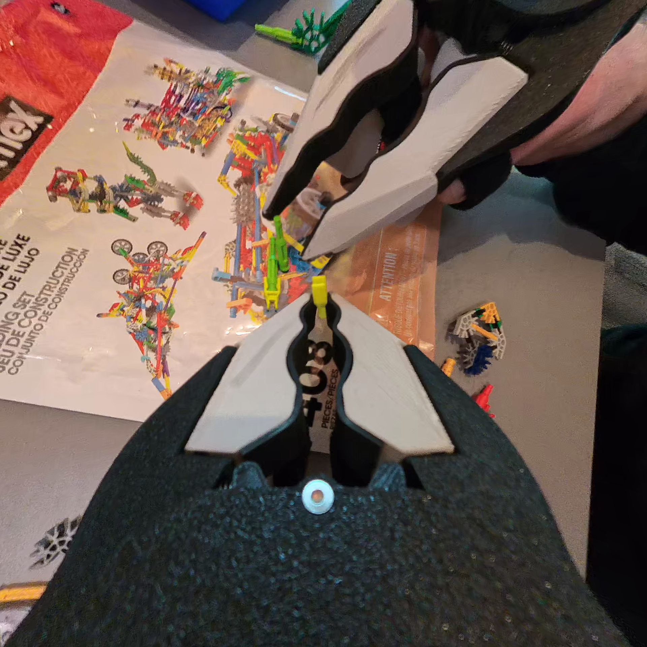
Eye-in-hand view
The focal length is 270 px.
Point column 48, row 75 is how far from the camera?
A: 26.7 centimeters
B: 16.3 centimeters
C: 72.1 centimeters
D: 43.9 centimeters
B
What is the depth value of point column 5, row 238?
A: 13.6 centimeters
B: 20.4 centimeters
A
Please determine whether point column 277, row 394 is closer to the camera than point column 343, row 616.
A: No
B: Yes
A
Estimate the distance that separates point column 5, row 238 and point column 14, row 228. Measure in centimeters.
0.7 centimeters
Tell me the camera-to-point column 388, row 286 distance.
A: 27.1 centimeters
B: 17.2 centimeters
B
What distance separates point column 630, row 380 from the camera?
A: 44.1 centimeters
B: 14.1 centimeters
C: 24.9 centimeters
C
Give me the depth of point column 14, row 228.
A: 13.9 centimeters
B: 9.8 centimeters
A
